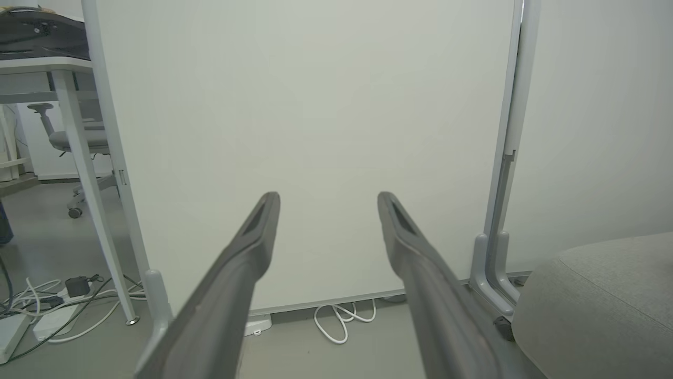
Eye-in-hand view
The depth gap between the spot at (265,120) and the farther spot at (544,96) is 9.6 cm.
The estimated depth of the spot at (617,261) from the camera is 45.3 cm.
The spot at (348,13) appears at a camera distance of 57.8 cm.
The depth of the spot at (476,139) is 71.7 cm.
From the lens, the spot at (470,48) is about 64.4 cm away.
